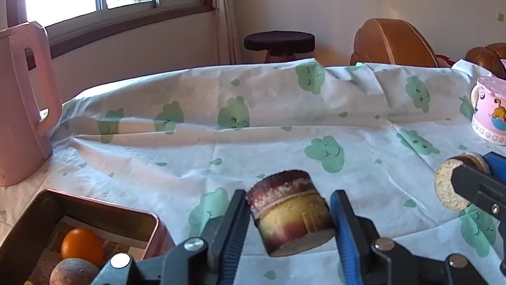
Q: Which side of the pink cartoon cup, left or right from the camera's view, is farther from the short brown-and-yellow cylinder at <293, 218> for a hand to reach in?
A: right
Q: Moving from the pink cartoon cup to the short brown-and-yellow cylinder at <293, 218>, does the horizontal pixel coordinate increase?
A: no
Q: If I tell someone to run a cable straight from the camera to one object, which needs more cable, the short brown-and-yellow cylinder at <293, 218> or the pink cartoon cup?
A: the pink cartoon cup
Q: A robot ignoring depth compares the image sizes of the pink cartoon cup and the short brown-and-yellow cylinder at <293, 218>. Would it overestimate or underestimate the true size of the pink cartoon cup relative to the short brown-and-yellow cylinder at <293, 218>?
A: underestimate
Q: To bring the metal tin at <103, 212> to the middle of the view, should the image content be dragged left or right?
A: right
